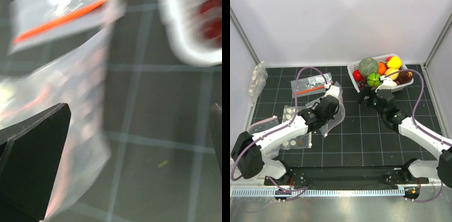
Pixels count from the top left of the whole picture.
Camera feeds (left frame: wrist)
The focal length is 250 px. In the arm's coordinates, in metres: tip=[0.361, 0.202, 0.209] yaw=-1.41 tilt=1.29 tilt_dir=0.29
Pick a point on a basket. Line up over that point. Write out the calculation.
Basket: at (192, 26)
Where the gripper would land: (200, 149)
Gap right in the image: about 0.019 m (measured parallel to the ground, though from here the point appears left of the landing spot)
Gap up in the image: about 0.118 m
Image right, in the arm's axes = (cos(yaw), sin(yaw)) = (cos(-1.41), sin(-1.41)) = (0.160, -0.987)
Image up, in the arm's axes = (-sin(yaw), cos(yaw)) = (0.987, 0.160)
Move = gap right * image right + gap up * image up = 0.019 * (0.160, -0.987) + 0.118 * (0.987, 0.160) = (0.120, 0.000) m
Goal = tip + move = (0.361, 0.202) + (0.120, 0.000) = (0.481, 0.202) m
Distance to move = sqrt(0.120^2 + 0.000^2) = 0.120 m
Lined up before the move (within 0.02 m)? 0.120 >= 0.02, so no
